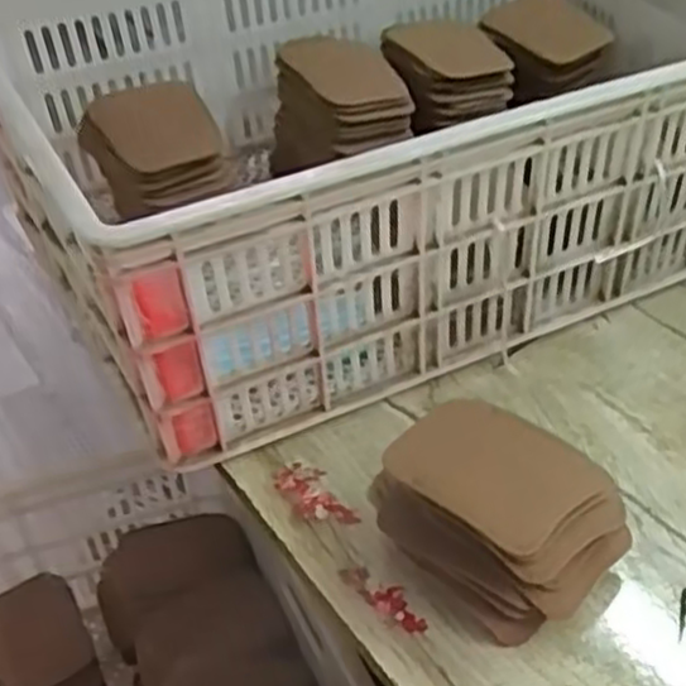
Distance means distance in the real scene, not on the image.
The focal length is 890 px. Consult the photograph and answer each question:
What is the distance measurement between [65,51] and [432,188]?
0.451 m

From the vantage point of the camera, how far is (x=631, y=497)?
0.582 metres

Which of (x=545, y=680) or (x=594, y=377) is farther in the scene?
(x=594, y=377)

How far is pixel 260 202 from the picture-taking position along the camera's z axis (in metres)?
0.535

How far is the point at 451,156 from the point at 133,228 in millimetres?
203

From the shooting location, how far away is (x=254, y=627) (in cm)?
80.9

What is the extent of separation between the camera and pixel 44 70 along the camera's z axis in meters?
0.880

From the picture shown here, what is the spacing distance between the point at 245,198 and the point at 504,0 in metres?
0.651

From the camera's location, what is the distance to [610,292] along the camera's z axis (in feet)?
2.461

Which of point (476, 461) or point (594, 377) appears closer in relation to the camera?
point (476, 461)

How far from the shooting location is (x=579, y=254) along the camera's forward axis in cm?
70.6

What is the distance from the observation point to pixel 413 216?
604 millimetres

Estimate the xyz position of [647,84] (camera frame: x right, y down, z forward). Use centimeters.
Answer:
(20.8, -16.9, 63.8)

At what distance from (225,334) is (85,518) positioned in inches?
15.47

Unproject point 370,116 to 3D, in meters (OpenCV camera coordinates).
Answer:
(0.030, -0.198, 0.885)

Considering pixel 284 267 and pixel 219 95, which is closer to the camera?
pixel 284 267

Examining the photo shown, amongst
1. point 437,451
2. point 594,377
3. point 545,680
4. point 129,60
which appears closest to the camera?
point 545,680

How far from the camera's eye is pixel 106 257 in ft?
1.677

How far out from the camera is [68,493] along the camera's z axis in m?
0.853

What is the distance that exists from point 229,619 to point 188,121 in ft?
1.482

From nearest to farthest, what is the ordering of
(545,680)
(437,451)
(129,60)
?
(545,680) → (437,451) → (129,60)

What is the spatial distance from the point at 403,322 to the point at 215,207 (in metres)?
0.182

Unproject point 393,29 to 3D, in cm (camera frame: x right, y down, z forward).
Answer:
(5.5, -29.9, 97.3)
